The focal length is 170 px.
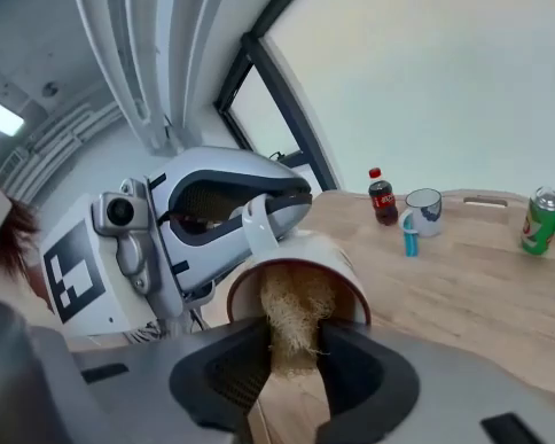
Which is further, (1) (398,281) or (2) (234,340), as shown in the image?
(1) (398,281)

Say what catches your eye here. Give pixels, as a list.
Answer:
- bench (500, 304)

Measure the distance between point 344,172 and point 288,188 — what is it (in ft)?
3.73

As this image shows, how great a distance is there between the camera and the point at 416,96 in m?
0.50

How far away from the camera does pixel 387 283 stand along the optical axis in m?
0.29

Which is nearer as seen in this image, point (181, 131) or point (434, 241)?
point (434, 241)

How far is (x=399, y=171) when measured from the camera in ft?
2.54

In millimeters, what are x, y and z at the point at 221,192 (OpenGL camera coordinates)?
(-42, 23, -128)

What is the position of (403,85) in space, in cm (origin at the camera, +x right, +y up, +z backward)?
(50.2, 58.1, -50.9)

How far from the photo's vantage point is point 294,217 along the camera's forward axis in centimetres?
10.0

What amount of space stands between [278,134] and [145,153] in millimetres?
1944

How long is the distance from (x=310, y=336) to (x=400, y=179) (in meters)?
1.01

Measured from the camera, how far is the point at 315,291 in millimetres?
100

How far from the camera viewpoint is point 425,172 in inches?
25.88

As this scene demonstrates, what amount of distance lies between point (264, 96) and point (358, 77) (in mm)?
722

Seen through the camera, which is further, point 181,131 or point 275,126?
point 181,131

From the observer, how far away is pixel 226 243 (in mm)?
104

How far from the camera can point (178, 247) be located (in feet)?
0.35
